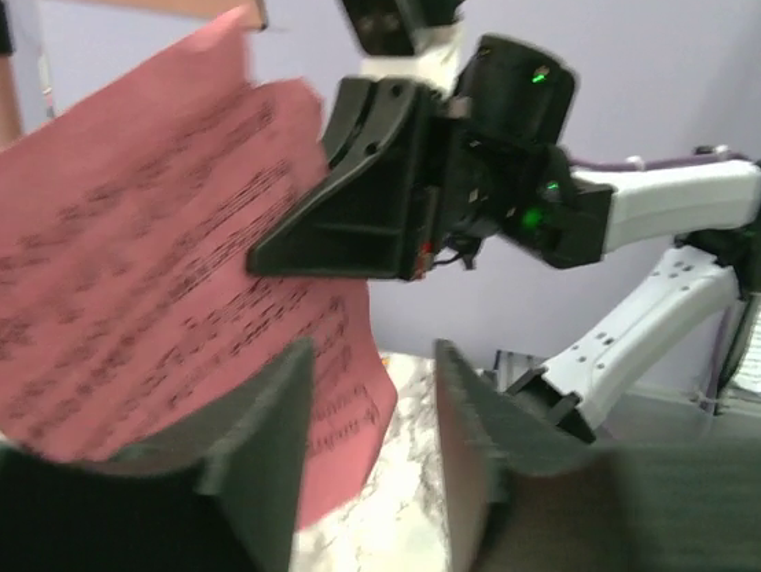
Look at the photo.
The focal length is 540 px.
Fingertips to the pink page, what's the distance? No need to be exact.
4 in

